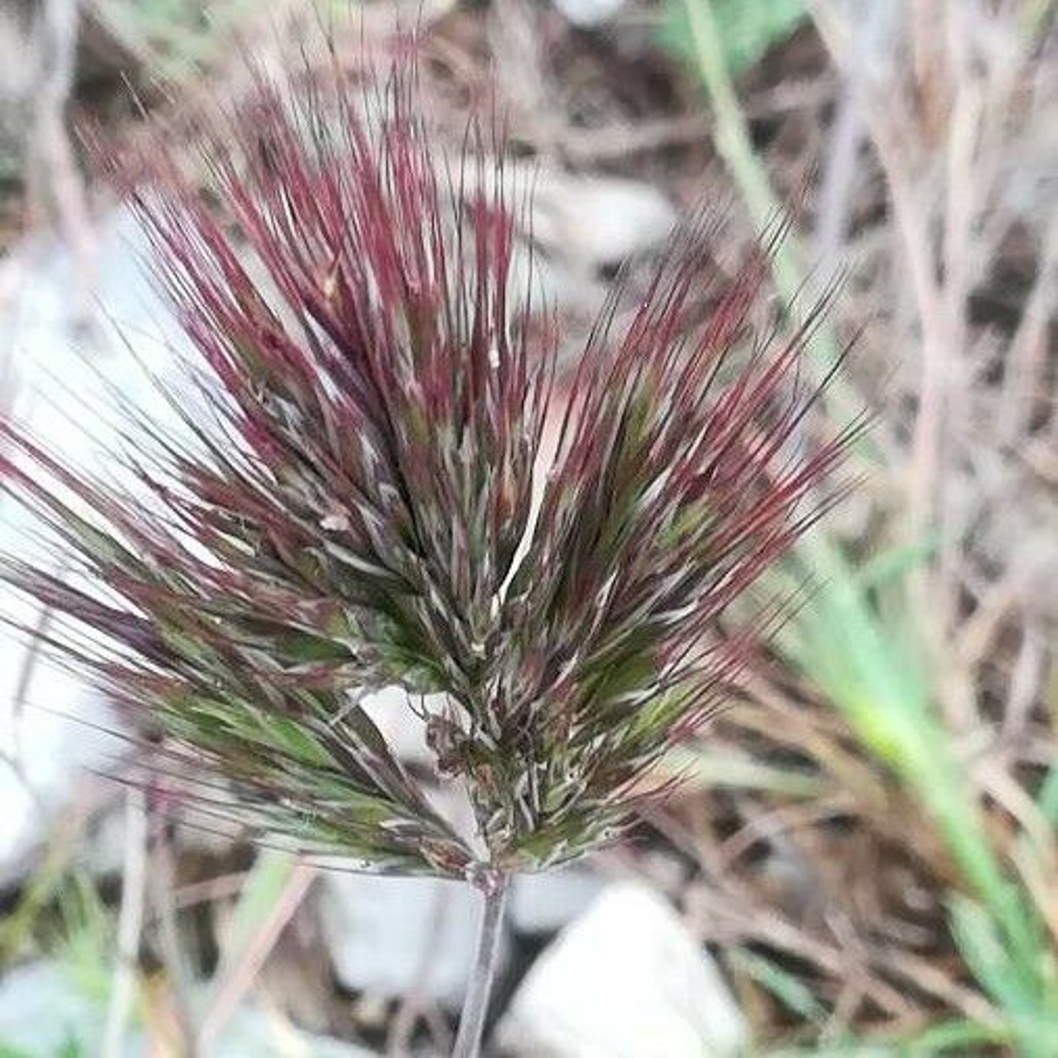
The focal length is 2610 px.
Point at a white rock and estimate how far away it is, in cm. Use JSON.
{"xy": [401, 935], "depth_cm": 36.0}
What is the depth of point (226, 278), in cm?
22.4
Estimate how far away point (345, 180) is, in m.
0.22
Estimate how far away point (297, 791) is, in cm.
24.1
